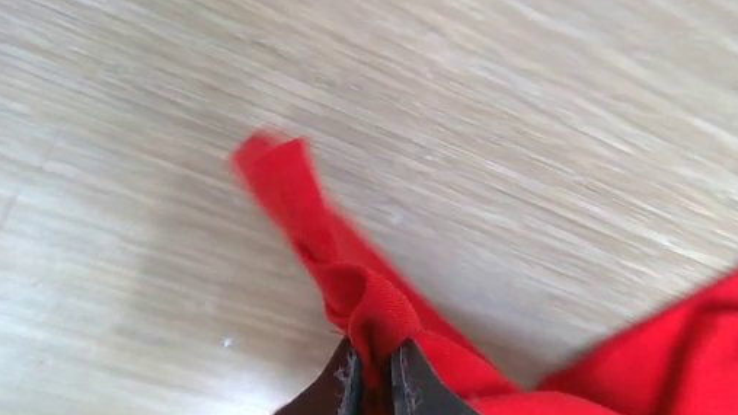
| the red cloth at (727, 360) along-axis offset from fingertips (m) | 0.09 |
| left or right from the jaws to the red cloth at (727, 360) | right |
